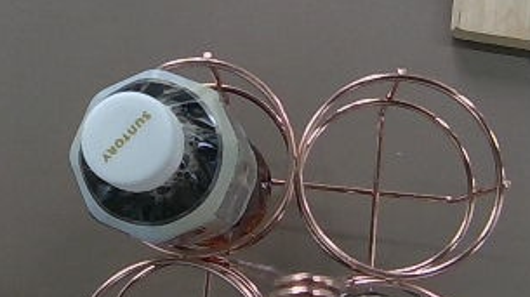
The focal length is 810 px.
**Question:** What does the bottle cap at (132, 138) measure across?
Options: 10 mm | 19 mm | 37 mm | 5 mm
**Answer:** 37 mm

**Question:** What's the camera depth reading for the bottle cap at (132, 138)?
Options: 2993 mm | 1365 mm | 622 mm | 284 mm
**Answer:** 284 mm

